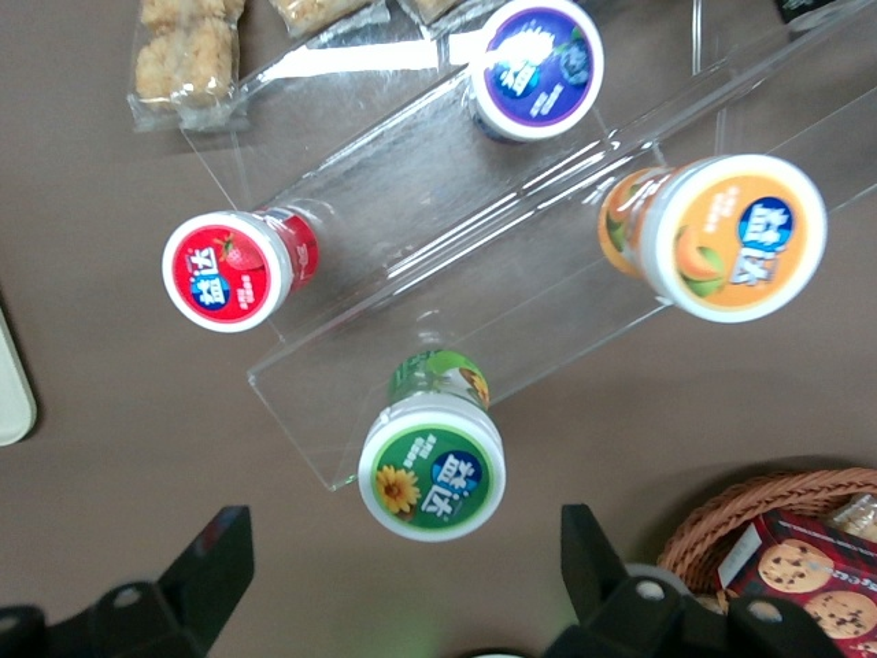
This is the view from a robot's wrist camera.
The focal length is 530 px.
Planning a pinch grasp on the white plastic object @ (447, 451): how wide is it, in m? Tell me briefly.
Just about 0.053 m.

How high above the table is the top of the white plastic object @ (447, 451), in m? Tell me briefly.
Its top is 0.234 m up.

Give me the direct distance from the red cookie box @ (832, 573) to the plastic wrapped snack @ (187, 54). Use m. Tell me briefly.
Approximately 0.554 m.

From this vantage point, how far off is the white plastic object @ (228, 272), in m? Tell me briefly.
Approximately 0.239 m.

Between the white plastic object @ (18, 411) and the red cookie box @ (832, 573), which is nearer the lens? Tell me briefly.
The red cookie box sits closer.

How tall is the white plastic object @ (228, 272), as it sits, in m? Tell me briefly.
It's 0.173 m tall.

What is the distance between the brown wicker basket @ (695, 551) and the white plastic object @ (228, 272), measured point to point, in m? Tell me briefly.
Around 0.385 m.

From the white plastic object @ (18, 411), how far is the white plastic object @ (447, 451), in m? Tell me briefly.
The distance is about 0.439 m.

